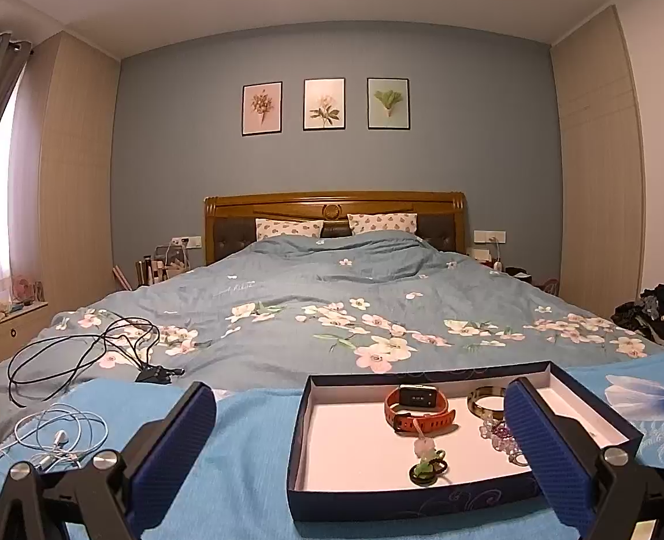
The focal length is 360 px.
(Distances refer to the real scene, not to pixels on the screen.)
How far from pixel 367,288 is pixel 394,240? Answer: Close to 0.860 m.
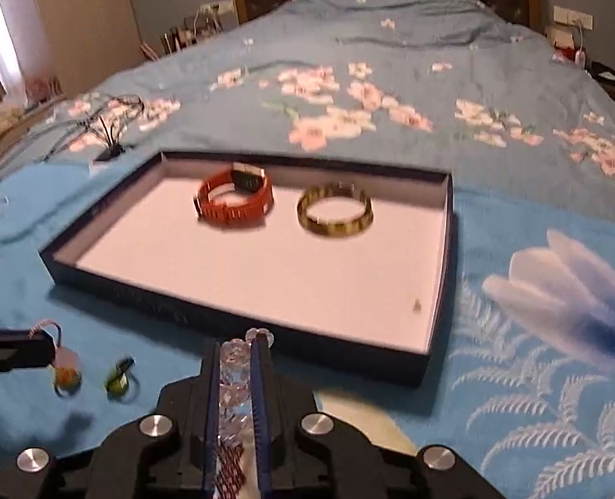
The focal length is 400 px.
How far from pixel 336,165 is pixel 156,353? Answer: Close to 0.219 m.
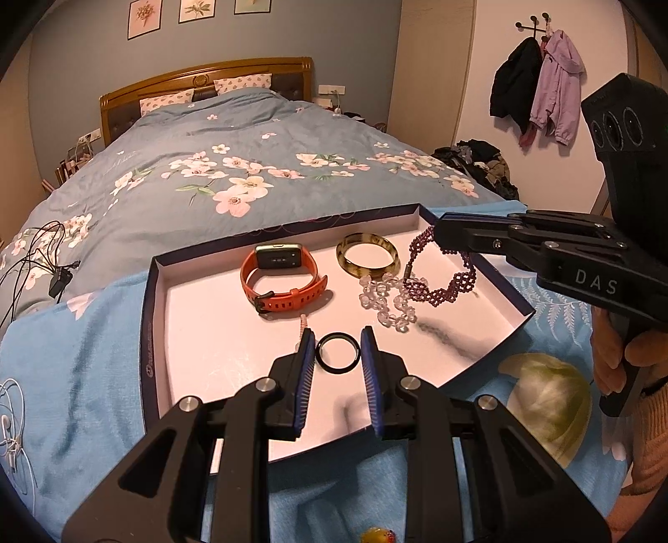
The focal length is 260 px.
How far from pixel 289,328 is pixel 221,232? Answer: Close to 0.263 m.
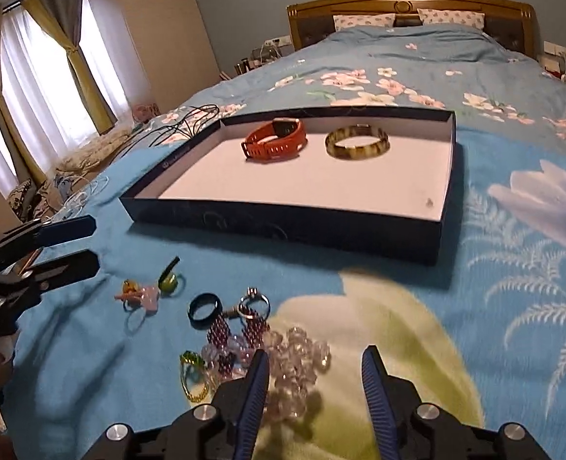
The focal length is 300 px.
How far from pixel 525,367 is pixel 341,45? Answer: Close to 1.843 m.
